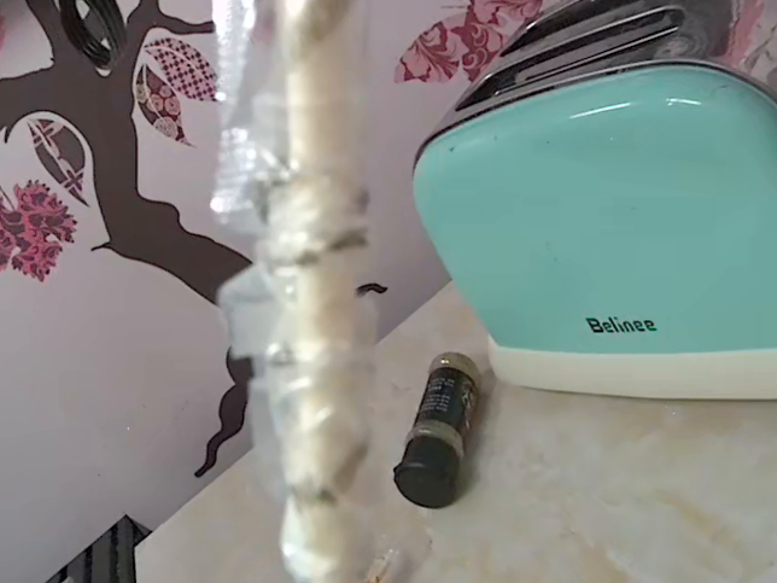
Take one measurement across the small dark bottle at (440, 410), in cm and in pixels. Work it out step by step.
Physical span ≈ 11.3 cm
Edge pixels: (420, 506), (452, 353)
Span in the image = √((452 - 420)² + (506 - 353)²) = 156 px
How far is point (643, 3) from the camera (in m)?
0.445
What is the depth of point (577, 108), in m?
0.414
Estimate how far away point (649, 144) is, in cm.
39.5
